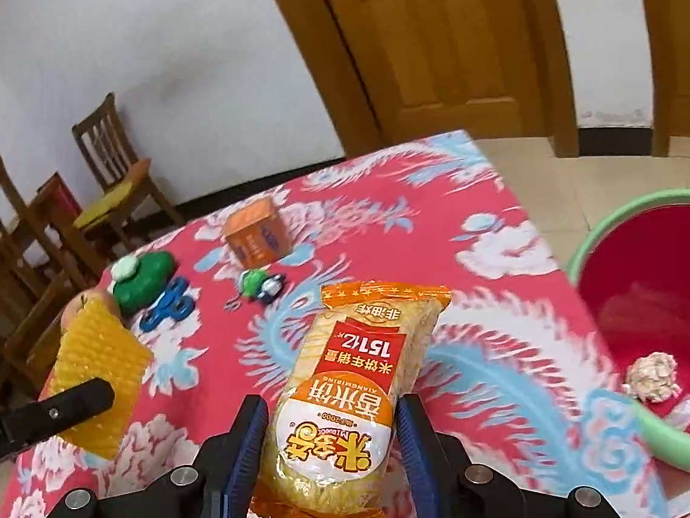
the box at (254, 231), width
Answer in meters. 0.052 m
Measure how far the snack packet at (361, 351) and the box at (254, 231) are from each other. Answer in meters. 0.219 m
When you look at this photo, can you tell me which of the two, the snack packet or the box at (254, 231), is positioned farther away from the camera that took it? the box
